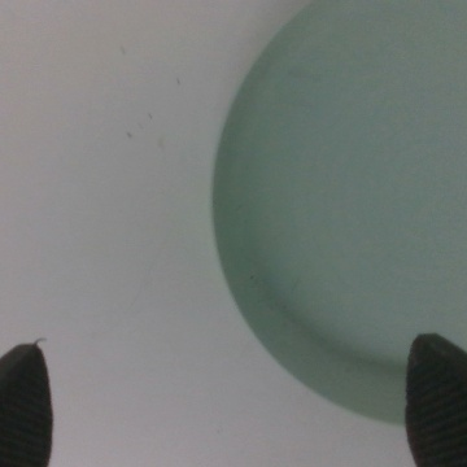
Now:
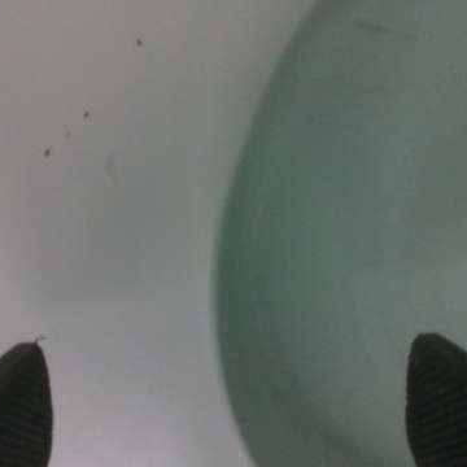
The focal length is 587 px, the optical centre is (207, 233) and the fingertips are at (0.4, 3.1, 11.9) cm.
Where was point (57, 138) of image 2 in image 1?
[134, 127]
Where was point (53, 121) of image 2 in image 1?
[134, 118]
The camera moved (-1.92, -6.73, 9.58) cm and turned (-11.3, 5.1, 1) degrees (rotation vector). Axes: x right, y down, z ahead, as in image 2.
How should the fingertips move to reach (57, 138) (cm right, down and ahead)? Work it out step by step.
In image 1: (134, 127)
Lens distortion: small
With the camera's turn undone = (134, 127) rotated by (11.3, -5.1, -1) degrees = (71, 0)
Disparity in y = 0 - 138 = -138 px
Pixels from centre = 0 - 233 = -233 px
Depth = (focal length · move down - pixels from centre · move ahead) / disparity = (587 · (-6.73) - (-233) · 9.58) / (-138) = (-3950.51 - (-2232.14)) / (-138) = -1718.37 / (-138) = 12.5 cm
Right of the camera = (x - centre x) · depth / focal length = (57 - 207) · 12.5 / 587 = -3.2 cm
Down from the camera = (y - centre y) · depth / focal length = (138 - 233) · 12.5 / 587 = -2.0 cm
Offset = (right, down, depth) - fingertips = (-3.2, -2.0, 12.5) - (0.4, 3.1, 11.9) = (-3.6, -5.1, 0.6) cm
Between the fingers? no
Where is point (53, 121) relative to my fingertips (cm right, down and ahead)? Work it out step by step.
In image 1: (134, 118)
Lens distortion: small
With the camera's turn undone = (134, 118) rotated by (11.3, -5.1, -1) degrees = (71, -10)
Disparity in y = -10 - 121 = -131 px
Pixels from centre = -10 - 233 = -243 px
Depth = (focal length · move down - pixels from centre · move ahead) / disparity = (587 · (-6.73) - (-243) · 9.58) / (-131) = (-3950.51 - (-2327.94)) / (-131) = -1622.57 / (-131) = 12.4 cm
Right of the camera = (x - centre x) · depth / focal length = (53 - 207) · 12.4 / 587 = -3.3 cm
Down from the camera = (y - centre y) · depth / focal length = (121 - 233) · 12.4 / 587 = -2.4 cm
Offset = (right, down, depth) - fingertips = (-3.3, -2.4, 12.4) - (0.4, 3.1, 11.9) = (-3.7, -5.5, 0.5) cm
Between the fingers? no
